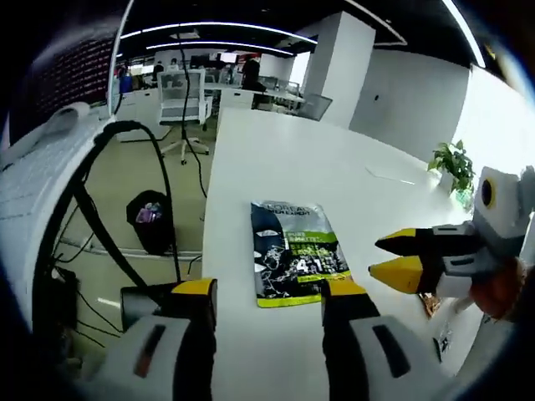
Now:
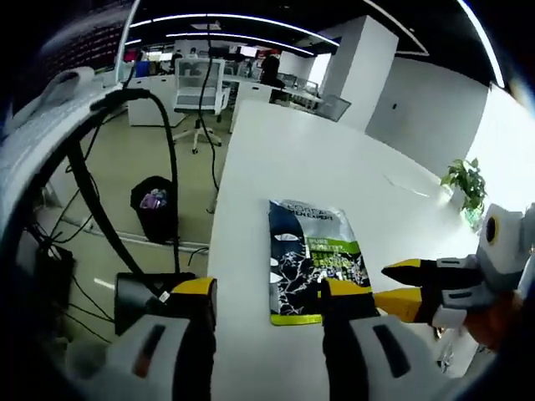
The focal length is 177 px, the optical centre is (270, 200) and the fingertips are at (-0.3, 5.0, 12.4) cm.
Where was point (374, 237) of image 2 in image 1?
[352, 227]
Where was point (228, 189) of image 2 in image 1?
[214, 196]
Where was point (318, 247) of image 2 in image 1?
[296, 239]
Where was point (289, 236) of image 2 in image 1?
[270, 231]
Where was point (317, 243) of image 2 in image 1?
[295, 236]
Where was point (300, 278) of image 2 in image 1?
[281, 267]
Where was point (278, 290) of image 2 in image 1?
[262, 277]
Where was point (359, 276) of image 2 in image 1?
[337, 262]
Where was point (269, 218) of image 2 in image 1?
[251, 218]
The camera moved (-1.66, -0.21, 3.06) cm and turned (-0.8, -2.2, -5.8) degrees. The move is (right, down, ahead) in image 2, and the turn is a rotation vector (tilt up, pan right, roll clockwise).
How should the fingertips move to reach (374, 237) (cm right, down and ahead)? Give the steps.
Same point in image 1: (352, 227)
Lens distortion: too large to triangulate
Depth by eye ≈ 23.0 cm
Right of the camera ≈ 15.7 cm
Down from the camera ≈ 5.6 cm
Offset = (right, down, depth) - fingertips = (15.7, 5.6, 23.0) - (-0.3, 5.0, 12.4) = (16.0, 0.6, 10.6) cm
Between the fingers? no
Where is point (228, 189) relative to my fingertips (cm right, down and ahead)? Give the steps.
Same point in image 1: (214, 196)
Lens distortion: small
Corrected for the turn = (214, 196) rotated by (0.8, 2.2, 5.8) degrees = (222, 188)
Parallax in x = 222 - 228 = -6 px, too small to triangulate
Depth by eye ≈ 22.9 cm
Right of the camera = (x - centre x) · depth / focal length = (228 - 270) · 22.9 / 177 = -5.4 cm
Down from the camera = (y - centre y) · depth / focal length = (189 - 200) · 22.9 / 177 = -1.4 cm
Offset = (right, down, depth) - fingertips = (-5.4, -1.4, 22.9) - (-0.3, 5.0, 12.4) = (-5.1, -6.4, 10.5) cm
Between the fingers? no
